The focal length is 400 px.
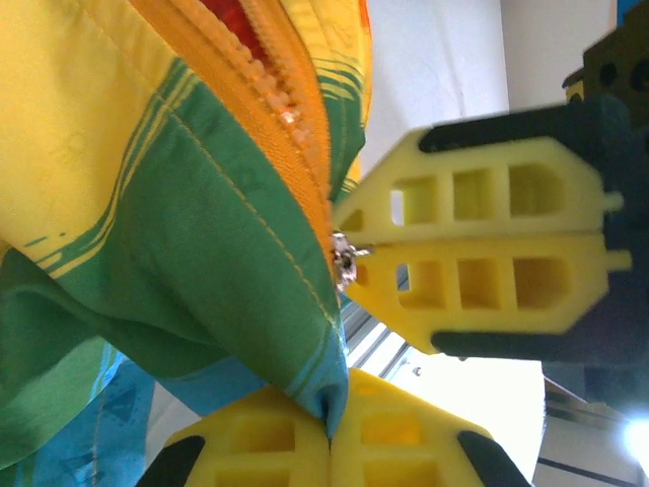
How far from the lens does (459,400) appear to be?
0.456 metres

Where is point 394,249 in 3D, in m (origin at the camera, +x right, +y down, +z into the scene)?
(0.015, 0.001, 0.084)

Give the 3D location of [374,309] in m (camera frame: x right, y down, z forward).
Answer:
(0.011, 0.015, 0.087)

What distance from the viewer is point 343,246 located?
84 millimetres

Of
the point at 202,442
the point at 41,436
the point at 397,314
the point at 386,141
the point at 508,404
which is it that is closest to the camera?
the point at 202,442

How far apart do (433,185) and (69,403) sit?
0.466 ft

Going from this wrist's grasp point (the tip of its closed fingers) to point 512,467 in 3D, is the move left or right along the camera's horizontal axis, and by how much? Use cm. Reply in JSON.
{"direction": "right", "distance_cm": 2.5}

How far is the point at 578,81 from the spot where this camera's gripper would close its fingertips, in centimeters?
11.9

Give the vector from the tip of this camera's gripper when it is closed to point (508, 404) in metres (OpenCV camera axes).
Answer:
(0.285, 0.217, 0.524)

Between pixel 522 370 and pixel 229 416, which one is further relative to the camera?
pixel 522 370

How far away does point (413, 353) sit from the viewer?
361mm

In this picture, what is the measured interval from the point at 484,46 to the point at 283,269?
1.760 feet

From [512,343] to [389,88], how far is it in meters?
0.283

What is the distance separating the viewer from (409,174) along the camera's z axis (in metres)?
0.083

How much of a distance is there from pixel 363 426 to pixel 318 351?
0.016 m

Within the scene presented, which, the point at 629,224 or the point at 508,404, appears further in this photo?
the point at 508,404

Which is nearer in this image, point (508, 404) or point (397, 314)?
point (397, 314)

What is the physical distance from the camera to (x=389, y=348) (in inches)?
12.99

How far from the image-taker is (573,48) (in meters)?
0.549

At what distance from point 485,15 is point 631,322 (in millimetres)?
538

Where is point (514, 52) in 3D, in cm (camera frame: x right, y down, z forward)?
(28.1, -28.3, 58.6)

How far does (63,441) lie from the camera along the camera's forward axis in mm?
144

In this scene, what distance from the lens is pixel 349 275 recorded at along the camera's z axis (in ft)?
0.277

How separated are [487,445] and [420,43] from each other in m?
0.371

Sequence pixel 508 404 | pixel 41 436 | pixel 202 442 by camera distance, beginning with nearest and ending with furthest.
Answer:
pixel 202 442 < pixel 41 436 < pixel 508 404

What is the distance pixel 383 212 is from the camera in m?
0.085

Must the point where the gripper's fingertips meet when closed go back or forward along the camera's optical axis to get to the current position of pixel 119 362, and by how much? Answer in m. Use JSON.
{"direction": "forward", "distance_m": 0.060}
